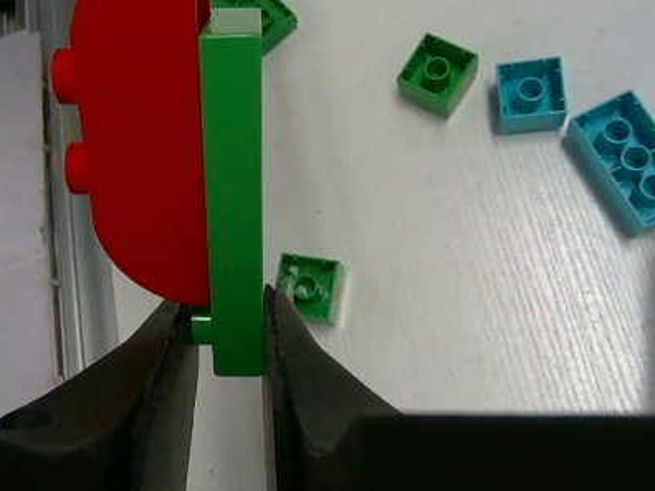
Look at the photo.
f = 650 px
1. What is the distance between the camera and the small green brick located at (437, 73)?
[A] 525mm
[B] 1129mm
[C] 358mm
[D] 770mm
C
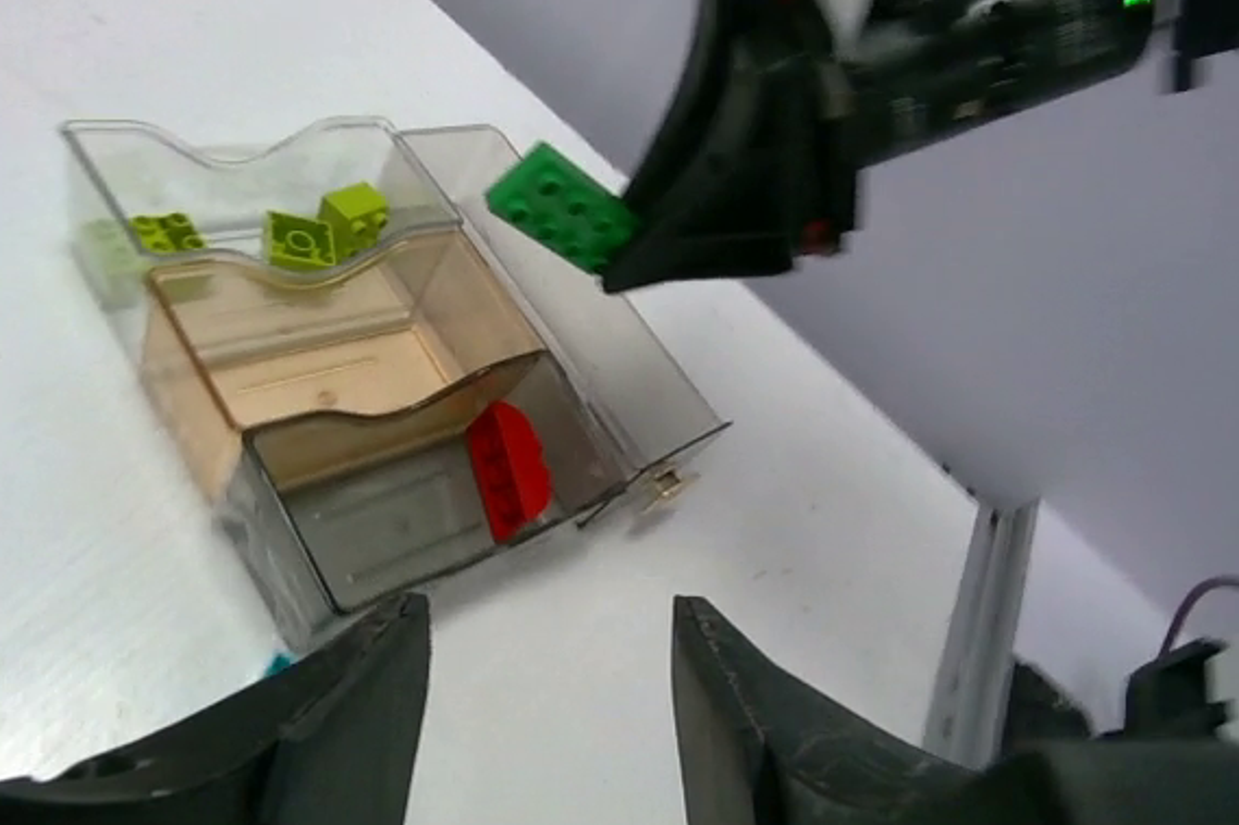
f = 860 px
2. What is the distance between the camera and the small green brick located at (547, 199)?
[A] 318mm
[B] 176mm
A
